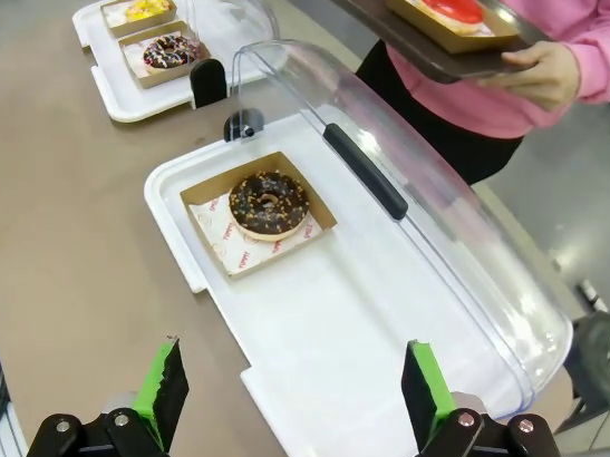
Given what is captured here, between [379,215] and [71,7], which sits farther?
[71,7]

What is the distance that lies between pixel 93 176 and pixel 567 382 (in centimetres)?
69.7

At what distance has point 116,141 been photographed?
1.782ft

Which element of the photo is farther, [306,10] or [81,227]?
[306,10]

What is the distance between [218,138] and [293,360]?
32.9cm

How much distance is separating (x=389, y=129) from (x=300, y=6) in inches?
100.72

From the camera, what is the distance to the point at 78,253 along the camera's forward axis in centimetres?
44.5

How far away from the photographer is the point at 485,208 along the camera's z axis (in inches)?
13.04

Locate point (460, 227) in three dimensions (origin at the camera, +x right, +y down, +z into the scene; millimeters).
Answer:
(118, -1, 294)

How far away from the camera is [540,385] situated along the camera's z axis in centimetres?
23.4

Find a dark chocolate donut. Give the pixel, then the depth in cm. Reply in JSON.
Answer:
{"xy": [270, 202], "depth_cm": 47.6}

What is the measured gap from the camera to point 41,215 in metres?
0.47

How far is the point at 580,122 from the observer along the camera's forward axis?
2.25 metres

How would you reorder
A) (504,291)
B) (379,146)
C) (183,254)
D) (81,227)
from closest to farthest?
(504,291) < (379,146) < (183,254) < (81,227)

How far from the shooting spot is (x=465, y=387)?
1.326 feet

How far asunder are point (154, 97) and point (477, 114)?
0.52 m

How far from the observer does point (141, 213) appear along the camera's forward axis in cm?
48.4

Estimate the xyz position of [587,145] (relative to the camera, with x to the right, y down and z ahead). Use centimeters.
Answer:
(181.5, -54.3, 212.2)
